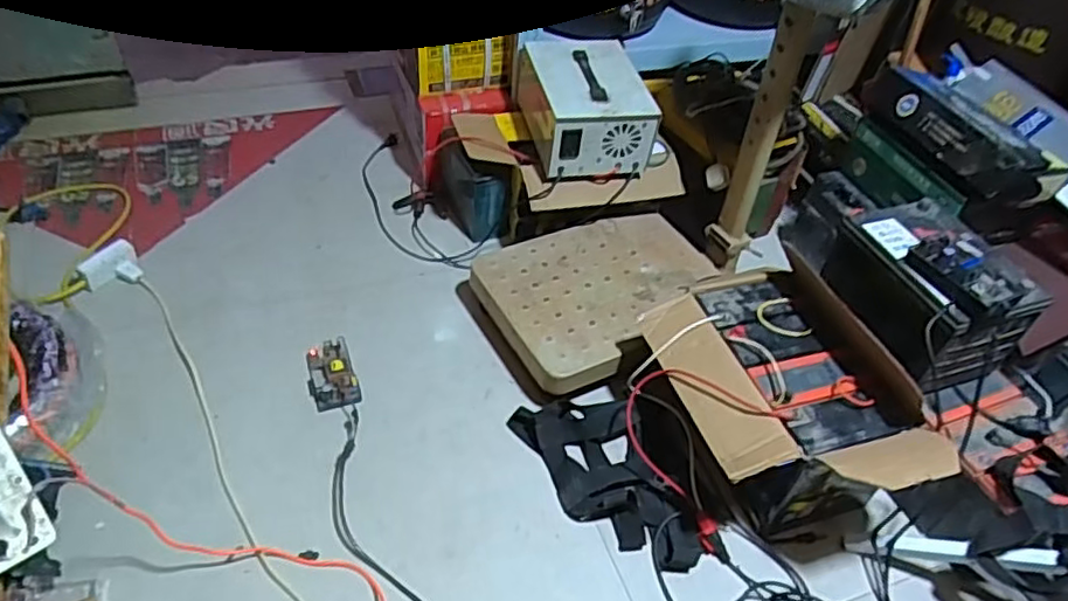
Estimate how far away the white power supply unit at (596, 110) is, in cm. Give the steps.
Edge pixels: (517, 107), (659, 108)
Real span ≈ 26.7 cm
Span in pixels = √((659 - 517)² + (108 - 107)²) = 142 px
Focal length ≈ 720 px
Depth = focal length · real span / span in pixels = 720 · 26.7 / 142 = 135.4 cm
